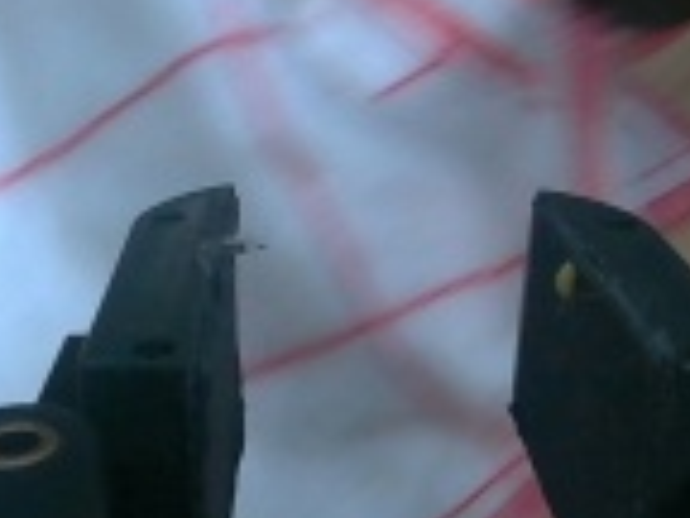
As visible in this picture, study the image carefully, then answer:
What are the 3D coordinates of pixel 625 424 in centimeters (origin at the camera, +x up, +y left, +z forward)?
(-1.2, -2.0, 7.7)

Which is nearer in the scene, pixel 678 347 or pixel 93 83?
pixel 678 347

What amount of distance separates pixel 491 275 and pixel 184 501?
11.7 cm

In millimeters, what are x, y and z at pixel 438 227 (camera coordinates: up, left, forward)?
(6, -16, 187)

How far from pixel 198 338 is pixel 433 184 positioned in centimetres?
11.7

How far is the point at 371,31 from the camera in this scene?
0.680ft

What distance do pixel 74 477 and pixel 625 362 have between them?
0.133ft

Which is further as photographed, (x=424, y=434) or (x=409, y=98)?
(x=409, y=98)

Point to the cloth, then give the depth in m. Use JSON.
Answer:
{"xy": [64, 151], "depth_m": 0.186}

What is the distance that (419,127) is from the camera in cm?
19.9

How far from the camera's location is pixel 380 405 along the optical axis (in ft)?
0.563

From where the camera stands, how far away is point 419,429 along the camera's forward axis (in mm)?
171

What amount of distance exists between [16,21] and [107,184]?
40mm

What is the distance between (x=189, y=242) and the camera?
9.5 cm

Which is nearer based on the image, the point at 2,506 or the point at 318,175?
the point at 2,506

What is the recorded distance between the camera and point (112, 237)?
7.11 inches

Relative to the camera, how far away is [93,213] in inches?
7.16

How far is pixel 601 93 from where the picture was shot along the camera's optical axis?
21.9 centimetres
